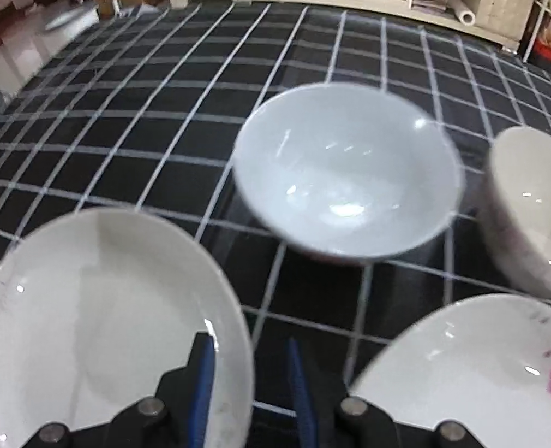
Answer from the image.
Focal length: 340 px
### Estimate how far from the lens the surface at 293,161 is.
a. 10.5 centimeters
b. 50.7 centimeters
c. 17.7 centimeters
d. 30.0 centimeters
c. 17.7 centimeters

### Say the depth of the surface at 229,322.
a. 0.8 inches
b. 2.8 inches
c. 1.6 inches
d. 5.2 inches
d. 5.2 inches

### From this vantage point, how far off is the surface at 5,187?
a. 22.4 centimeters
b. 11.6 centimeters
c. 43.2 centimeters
a. 22.4 centimeters

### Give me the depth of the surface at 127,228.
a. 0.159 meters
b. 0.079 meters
a. 0.159 meters

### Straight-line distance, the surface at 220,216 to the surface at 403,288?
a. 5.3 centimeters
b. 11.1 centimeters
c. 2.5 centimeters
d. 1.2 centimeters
b. 11.1 centimeters

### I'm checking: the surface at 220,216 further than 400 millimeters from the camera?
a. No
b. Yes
a. No

